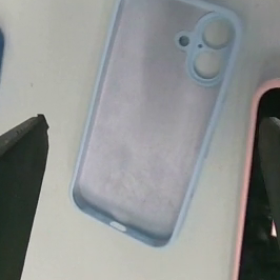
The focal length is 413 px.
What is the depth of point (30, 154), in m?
0.13
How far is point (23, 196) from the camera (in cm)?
12.4
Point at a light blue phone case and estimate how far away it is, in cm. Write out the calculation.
Pixel: (157, 112)
Edge pixels: (92, 98), (211, 132)
Apparent size = sqrt((211 - 92)^2 + (132 - 98)^2) = 124 px
True size ≈ 7.9 cm
Depth = focal length * true size / apparent size = 413 * 7.9 / 124 = 26.3 cm
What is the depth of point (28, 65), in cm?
27.9
